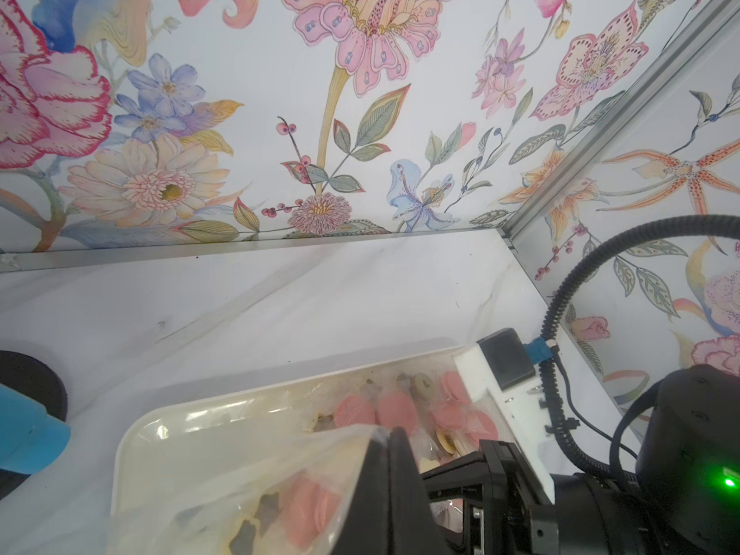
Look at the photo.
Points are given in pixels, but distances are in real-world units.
distance between pixel (426,299) and pixel (30,238) ... 45.1 centimeters
distance between pixel (122,535) and pixel (458,277) ... 47.2 centimeters
distance between pixel (543,149) and pixel (412,52) ... 33.9 centimeters
farther from viewpoint pixel (543,149) vs pixel (605,73) ... Pixel (543,149)
nearest to cam (pixel (122,535)|pixel (426,299)) ... Pixel (122,535)
closer: pixel (458,277) or pixel (412,52) ... Pixel (412,52)
measured depth of pixel (30,238) ... 33.0 centimeters
